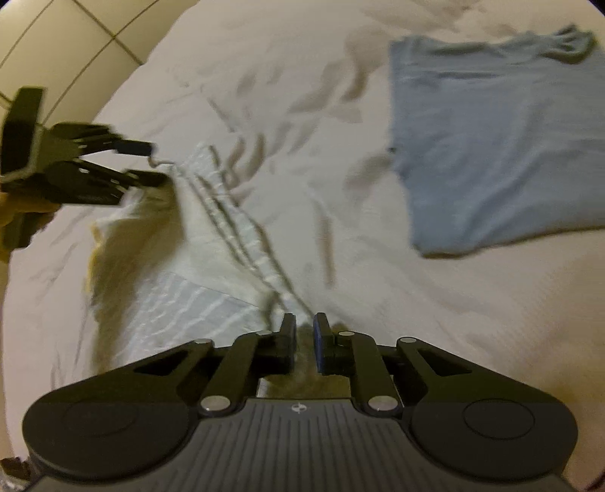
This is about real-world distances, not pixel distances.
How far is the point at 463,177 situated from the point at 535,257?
71 millimetres

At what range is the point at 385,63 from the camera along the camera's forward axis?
0.748 feet

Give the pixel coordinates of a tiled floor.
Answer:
(76, 41)

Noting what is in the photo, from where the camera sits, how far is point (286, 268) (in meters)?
0.22

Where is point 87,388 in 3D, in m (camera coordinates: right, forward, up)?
(-0.053, 0.050, -0.033)

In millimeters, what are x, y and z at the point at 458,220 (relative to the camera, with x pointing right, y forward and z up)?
(99, 154, 24)

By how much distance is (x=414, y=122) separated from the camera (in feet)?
0.62

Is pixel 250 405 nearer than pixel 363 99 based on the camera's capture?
Yes

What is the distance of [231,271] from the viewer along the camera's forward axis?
199 millimetres

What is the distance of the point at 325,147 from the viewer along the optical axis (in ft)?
0.79

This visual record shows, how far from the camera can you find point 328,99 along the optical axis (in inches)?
9.69

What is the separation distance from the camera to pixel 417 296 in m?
0.16

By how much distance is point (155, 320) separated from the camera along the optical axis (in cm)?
23.7

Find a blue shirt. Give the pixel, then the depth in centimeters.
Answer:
(498,144), 15.0 centimeters

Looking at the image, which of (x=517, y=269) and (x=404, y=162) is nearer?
(x=517, y=269)

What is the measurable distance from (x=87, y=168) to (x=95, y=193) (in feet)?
0.09

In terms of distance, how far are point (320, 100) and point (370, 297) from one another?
0.20 meters

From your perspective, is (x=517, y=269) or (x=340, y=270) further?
(x=340, y=270)

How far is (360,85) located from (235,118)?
159 millimetres

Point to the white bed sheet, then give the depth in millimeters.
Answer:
[321,125], 249 millimeters
